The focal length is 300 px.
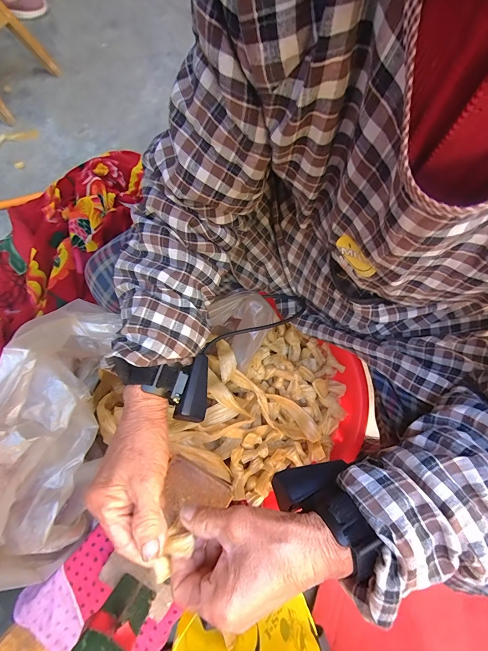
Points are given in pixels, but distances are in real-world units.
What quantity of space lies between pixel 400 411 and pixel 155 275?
29.8 cm

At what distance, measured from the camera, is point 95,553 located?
32.1cm

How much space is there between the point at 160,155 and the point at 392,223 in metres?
0.200

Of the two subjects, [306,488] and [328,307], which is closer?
[306,488]

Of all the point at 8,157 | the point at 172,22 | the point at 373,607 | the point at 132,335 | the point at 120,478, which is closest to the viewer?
the point at 373,607

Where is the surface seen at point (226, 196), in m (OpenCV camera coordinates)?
(-0.016, -0.112, 0.260)

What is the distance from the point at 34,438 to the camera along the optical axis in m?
0.265

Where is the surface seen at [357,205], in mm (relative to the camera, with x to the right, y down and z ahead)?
(80, -84, 211)

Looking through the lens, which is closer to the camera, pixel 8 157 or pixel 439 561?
pixel 439 561

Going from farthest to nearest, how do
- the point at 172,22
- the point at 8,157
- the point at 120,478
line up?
the point at 172,22 → the point at 8,157 → the point at 120,478

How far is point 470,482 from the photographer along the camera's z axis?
0.215 m

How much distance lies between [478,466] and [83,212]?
64.5 centimetres

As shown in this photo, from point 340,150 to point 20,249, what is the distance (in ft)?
1.820

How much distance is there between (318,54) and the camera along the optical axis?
14.5cm

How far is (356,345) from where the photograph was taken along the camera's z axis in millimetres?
375

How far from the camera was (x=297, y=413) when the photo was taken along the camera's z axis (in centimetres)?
45.5

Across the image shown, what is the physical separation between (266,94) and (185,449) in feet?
1.249

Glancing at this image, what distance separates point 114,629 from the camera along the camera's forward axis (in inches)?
9.26

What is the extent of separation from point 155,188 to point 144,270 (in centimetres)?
7.9

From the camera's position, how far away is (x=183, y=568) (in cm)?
23.0

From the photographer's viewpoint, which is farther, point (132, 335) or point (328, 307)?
point (328, 307)

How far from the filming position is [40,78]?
100.8 cm

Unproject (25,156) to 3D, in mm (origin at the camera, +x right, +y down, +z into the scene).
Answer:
(-646, -500, 887)
